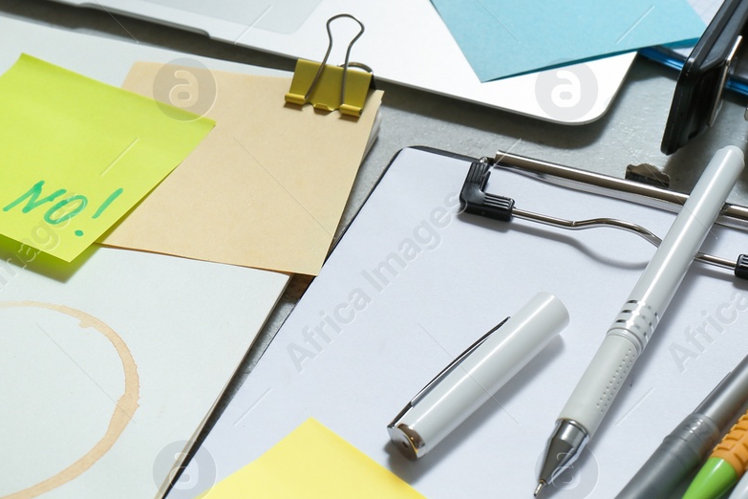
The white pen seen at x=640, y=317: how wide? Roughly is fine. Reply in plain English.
Roughly 1 centimeter.

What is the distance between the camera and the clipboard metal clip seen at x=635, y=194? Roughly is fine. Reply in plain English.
Around 39 centimeters.

